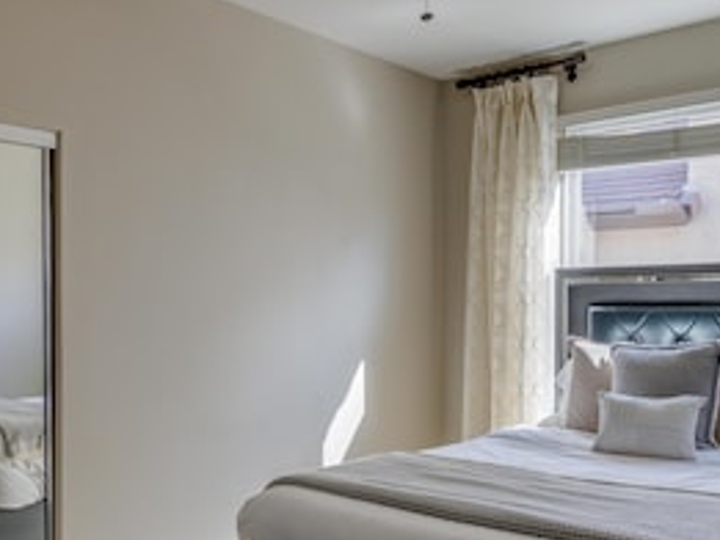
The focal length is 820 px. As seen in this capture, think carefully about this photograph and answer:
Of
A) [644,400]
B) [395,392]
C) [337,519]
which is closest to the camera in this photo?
[337,519]

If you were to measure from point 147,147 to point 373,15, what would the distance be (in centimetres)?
124

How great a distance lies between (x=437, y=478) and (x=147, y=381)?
139cm

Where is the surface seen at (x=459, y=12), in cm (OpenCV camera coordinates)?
(47, -118, 382)

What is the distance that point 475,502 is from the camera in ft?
7.35

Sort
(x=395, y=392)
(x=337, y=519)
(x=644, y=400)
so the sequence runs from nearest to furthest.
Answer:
(x=337, y=519), (x=644, y=400), (x=395, y=392)

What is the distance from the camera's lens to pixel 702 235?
3.95 m

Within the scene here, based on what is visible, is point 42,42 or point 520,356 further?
point 520,356

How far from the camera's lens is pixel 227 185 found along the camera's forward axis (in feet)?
12.3

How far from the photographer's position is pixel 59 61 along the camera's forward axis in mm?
3212

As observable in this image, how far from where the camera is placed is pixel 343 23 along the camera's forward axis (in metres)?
4.02

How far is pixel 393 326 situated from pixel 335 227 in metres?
0.70

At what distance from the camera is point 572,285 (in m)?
4.23

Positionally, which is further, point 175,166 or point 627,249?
point 627,249

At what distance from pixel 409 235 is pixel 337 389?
40.6 inches

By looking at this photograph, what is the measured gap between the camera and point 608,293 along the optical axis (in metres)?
4.08

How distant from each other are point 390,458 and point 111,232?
1.42 meters

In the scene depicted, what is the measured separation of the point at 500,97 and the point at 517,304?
1.16 metres

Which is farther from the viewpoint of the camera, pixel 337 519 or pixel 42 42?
pixel 42 42

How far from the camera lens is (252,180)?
386cm

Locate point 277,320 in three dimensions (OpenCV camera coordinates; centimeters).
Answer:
(-38, 25, 394)

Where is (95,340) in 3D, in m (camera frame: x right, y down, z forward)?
(-1.01, 0.28, 3.25)

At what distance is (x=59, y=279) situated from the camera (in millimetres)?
3161
